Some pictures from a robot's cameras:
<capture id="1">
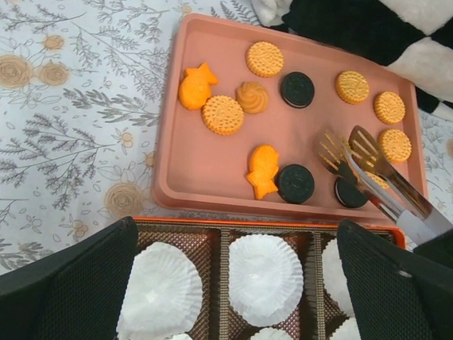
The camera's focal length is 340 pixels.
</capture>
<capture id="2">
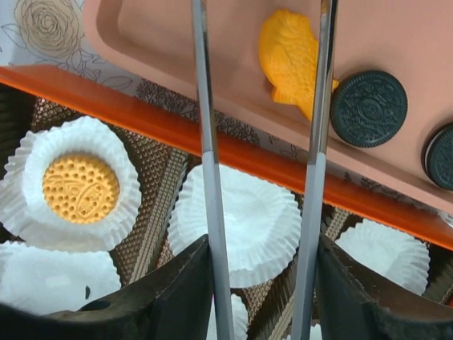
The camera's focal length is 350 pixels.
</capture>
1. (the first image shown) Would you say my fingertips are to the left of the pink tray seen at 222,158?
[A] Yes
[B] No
B
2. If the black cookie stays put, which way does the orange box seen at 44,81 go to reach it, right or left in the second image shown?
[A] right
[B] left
A
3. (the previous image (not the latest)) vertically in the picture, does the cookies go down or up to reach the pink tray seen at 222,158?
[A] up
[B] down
B
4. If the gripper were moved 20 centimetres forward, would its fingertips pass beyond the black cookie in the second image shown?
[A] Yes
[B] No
A
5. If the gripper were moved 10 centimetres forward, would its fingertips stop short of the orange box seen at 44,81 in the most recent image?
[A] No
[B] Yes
A
